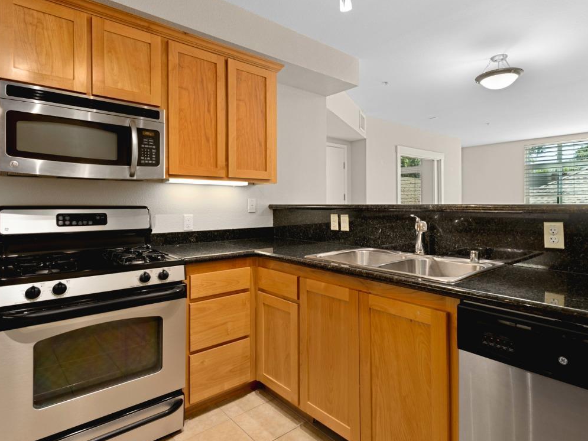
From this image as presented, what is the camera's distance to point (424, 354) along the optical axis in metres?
1.40

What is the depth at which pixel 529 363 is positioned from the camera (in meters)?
1.11

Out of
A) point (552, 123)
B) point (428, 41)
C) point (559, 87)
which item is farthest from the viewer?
point (552, 123)

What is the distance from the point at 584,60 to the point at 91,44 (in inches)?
162

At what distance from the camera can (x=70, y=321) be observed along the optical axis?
1635 mm

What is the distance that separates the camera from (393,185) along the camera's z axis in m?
5.92

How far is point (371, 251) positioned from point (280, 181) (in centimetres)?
122

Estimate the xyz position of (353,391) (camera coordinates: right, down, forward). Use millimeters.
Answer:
(282, 793, 1710)

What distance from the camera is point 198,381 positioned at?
211cm

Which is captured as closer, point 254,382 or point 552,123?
point 254,382

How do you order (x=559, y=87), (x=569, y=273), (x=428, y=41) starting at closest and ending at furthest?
(x=569, y=273), (x=428, y=41), (x=559, y=87)

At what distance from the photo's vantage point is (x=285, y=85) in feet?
10.4

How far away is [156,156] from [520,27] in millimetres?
2860

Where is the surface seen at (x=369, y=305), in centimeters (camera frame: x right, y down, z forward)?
(34, 37, 160)

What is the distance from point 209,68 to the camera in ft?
7.74

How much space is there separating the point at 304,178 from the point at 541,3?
2172 mm

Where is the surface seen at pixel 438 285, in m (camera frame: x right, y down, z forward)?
(0.53, 0.23, 1.31)

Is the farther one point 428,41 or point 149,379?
point 428,41

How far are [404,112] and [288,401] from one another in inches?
173

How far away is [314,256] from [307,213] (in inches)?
31.9

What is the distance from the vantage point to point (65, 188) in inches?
84.5

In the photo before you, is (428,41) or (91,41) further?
(428,41)

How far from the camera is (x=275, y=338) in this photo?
219 centimetres
